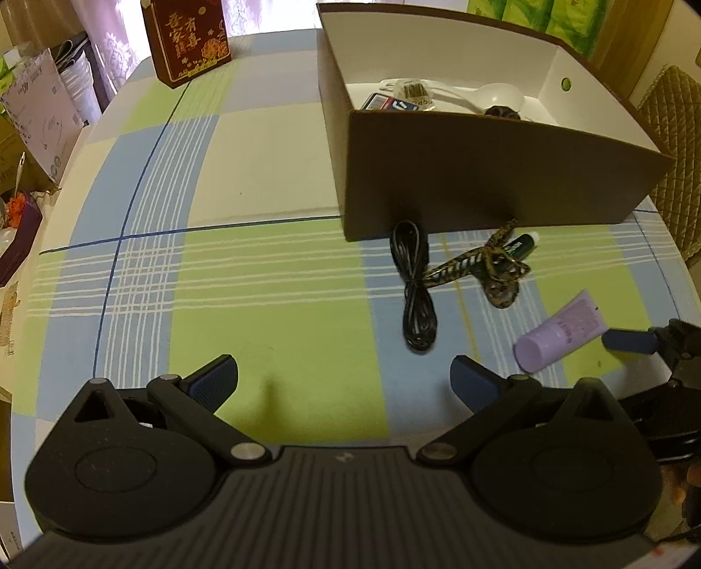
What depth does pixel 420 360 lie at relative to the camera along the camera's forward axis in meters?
0.211

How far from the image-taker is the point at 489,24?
11.10 inches

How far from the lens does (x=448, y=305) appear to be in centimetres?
23.1

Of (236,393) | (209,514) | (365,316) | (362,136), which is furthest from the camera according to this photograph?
(365,316)

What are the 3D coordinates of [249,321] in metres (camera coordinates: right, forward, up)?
(-0.066, 0.221, -0.030)

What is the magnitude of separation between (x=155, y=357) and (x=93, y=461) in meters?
0.182

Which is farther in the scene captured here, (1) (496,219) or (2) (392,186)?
(1) (496,219)

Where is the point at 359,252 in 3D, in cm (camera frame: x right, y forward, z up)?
(1.2, 25.0, 2.0)

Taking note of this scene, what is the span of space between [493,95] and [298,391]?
406mm

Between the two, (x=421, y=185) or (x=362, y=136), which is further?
(x=421, y=185)

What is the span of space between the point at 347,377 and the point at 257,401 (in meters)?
0.061

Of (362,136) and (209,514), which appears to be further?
(362,136)

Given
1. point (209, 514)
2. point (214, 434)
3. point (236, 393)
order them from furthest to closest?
1. point (236, 393)
2. point (214, 434)
3. point (209, 514)

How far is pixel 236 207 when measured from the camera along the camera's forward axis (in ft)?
0.879

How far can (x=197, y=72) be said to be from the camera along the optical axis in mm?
375

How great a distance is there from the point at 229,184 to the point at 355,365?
197mm

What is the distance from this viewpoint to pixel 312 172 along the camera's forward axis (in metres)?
0.289

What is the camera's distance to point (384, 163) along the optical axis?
0.184 meters

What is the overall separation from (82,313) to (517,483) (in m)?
0.309

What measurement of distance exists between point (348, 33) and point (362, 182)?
24.1 centimetres

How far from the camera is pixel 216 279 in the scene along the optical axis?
9.28 inches

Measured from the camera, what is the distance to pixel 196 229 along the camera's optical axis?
0.258 metres

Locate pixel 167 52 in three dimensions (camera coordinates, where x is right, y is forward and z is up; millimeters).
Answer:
(-236, 311, 303)
